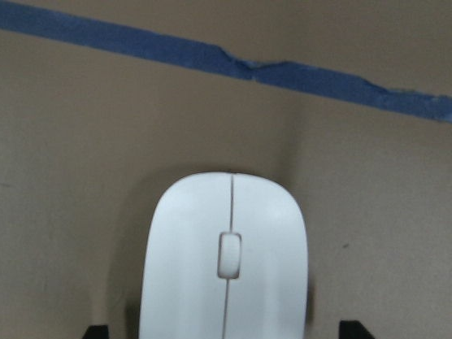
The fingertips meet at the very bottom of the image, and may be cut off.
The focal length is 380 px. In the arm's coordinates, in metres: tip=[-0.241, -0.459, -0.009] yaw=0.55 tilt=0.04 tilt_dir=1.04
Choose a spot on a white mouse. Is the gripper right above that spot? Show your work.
White mouse: at (225, 276)
Going straight down, the gripper lands at: (221, 331)
Offset right in the image: about 0.000 m
Offset up in the image: about 0.031 m
Image right, in the arm's axes = (cos(yaw), sin(yaw)) = (cos(0.55), sin(0.55)) = (0.853, 0.523)
Image up, in the arm's axes = (-sin(yaw), cos(yaw)) = (-0.523, 0.853)
Move = offset right * image right + offset up * image up = 0.000 * (0.853, 0.523) + 0.031 * (-0.523, 0.853) = (-0.016, 0.026) m
Target = tip + move = (-0.241, -0.459) + (-0.016, 0.026) = (-0.257, -0.433) m
Distance to move = sqrt((-0.016)^2 + 0.026^2) = 0.031 m
Lined up (within 0.02 m)? 0.031 >= 0.02, so no
